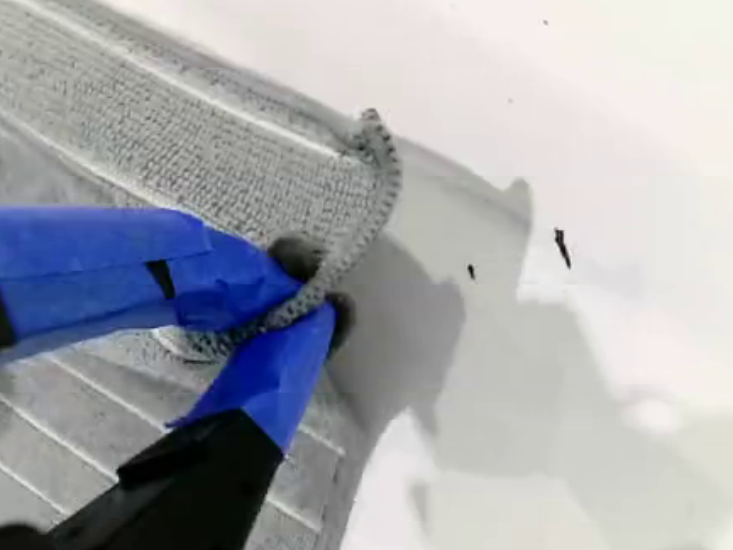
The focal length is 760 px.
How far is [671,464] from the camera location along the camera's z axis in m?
0.161

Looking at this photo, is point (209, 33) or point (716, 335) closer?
point (716, 335)

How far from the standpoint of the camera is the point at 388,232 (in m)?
0.180

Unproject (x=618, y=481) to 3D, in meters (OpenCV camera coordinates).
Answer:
(0.055, 0.045, 0.169)

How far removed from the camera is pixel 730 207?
141mm

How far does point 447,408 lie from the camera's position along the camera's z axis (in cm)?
18.6

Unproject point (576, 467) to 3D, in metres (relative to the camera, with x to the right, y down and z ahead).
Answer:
(0.047, 0.043, 0.173)

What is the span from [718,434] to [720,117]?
63 mm

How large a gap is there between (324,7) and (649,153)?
7.9 cm

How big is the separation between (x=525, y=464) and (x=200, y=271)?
0.102 m

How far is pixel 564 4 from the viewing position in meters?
0.145

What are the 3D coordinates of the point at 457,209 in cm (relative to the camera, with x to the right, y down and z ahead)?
(2.0, -1.5, 16.9)

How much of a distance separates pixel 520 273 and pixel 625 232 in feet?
0.081

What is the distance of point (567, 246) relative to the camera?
0.521 feet

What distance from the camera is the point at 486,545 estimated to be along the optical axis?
0.624 ft

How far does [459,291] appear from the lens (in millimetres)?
175

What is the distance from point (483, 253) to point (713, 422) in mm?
57

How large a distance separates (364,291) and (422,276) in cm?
1.7

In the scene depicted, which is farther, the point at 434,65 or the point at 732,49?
the point at 434,65

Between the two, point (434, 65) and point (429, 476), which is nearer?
point (434, 65)

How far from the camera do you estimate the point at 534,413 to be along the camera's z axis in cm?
17.5

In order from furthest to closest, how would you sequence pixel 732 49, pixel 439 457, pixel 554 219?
pixel 439 457 → pixel 554 219 → pixel 732 49

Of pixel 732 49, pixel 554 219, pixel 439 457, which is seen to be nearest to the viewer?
pixel 732 49
